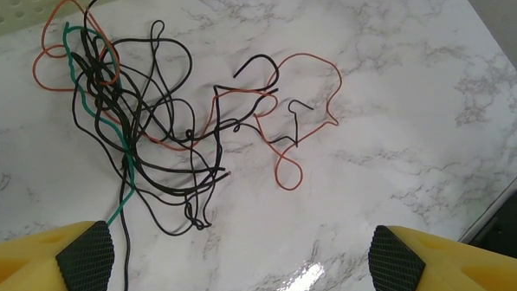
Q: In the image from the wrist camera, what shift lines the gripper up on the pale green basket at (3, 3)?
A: Left: 0.173m and up: 0.039m.
